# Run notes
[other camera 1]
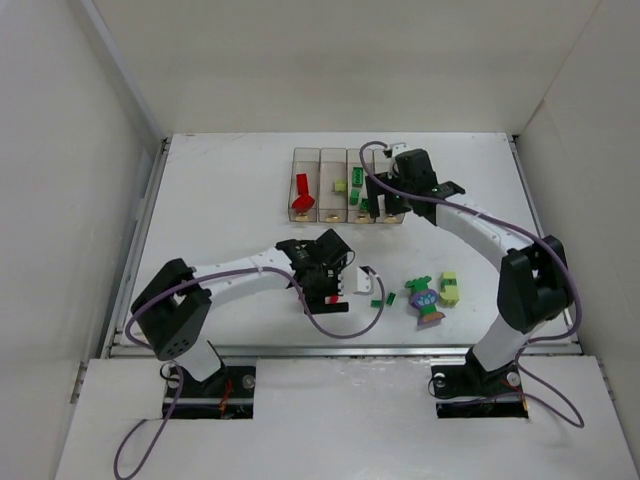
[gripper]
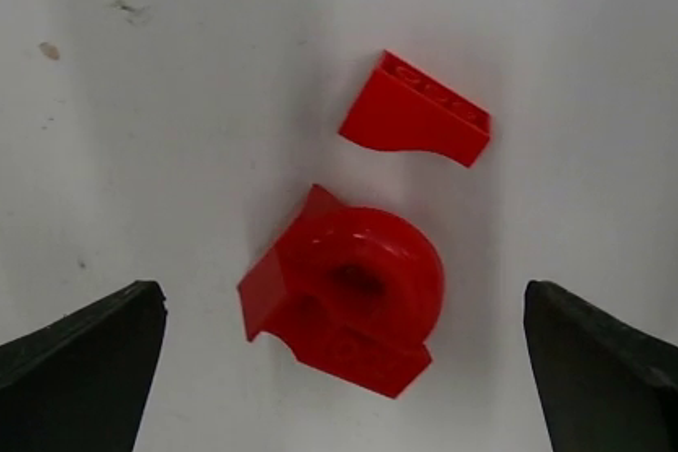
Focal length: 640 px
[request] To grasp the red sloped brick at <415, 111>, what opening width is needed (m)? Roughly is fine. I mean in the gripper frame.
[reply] 0.02
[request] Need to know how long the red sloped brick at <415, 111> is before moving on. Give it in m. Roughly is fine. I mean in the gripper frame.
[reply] 0.03
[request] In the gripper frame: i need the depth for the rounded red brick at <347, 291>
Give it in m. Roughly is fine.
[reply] 0.16
